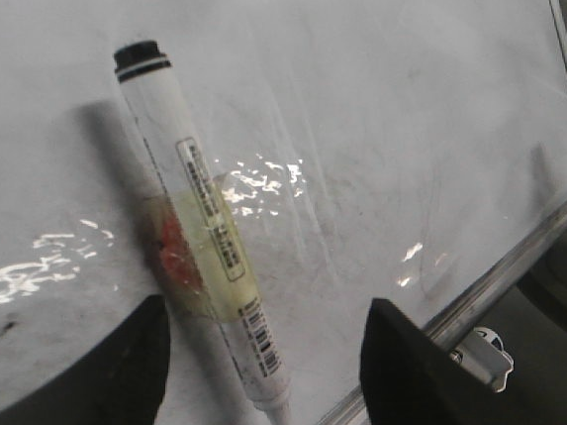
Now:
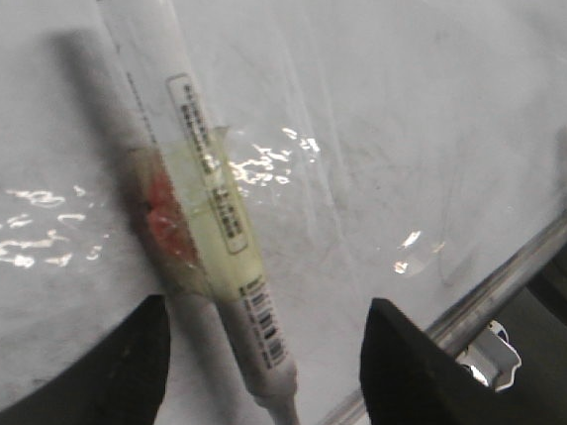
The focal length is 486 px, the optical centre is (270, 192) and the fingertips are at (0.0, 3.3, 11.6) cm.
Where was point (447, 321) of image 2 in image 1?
[430, 330]
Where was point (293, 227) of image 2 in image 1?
[284, 253]
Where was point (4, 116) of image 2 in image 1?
[42, 177]
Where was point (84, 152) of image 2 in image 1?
[107, 202]
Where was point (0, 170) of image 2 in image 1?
[40, 222]
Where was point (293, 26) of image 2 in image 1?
[279, 79]
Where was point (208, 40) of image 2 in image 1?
[207, 99]
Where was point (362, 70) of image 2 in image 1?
[342, 111]
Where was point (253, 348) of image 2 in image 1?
[251, 359]
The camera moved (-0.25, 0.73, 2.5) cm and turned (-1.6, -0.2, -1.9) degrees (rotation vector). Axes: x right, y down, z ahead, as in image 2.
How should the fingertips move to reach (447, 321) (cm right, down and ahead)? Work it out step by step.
In image 1: (430, 330)
Lens distortion: small
Corrected for the turn = (430, 330) rotated by (1.6, 0.2, 1.9) degrees = (426, 321)
Shift in x = 426 - 447 = -21 px
Pixels from centre = 426 - 270 = 156 px
Depth = (focal length * move right - pixels from centre * move ahead) / shift = (486 * (-0.25) - 156 * 2.5) / (-21) = (-121.5 - 390) / (-21) = -511.5 / (-21) = 24.4 cm
Right of the camera = (x - centre x) * depth / focal length = (447 - 270) * 24.4 / 486 = 8.9 cm
Down from the camera = (y - centre y) * depth / focal length = (321 - 192) * 24.4 / 486 = 6.5 cm
From the fingertips = (right, down, depth) - fingertips = (8.9, 6.5, 24.4) - (0.0, 3.3, 11.6) = (8.9, 3.2, 12.8) cm
Is that point where the fingertips would close? no
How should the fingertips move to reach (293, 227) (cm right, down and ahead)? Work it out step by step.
In image 1: (284, 253)
Lens distortion: small
Corrected for the turn = (284, 253) rotated by (1.6, 0.2, 1.9) degrees = (284, 240)
Shift in y = 240 - 227 = 13 px
Pixels from centre = 240 - 192 = 48 px
Depth = (focal length * move down - pixels from centre * move ahead) / shift = (486 * 0.73 - 48 * 2.5) / 13 = (354.78 - 120) / 13 = 234.78 / 13 = 18.1 cm
Right of the camera = (x - centre x) * depth / focal length = (293 - 270) * 18.1 / 486 = 0.9 cm
Down from the camera = (y - centre y) * depth / focal length = (227 - 192) * 18.1 / 486 = 1.3 cm
From the fingertips = (right, down, depth) - fingertips = (0.9, 1.3, 18.1) - (0.0, 3.3, 11.6) = (0.9, -2.0, 6.5) cm
Is that point where the fingertips would close? no
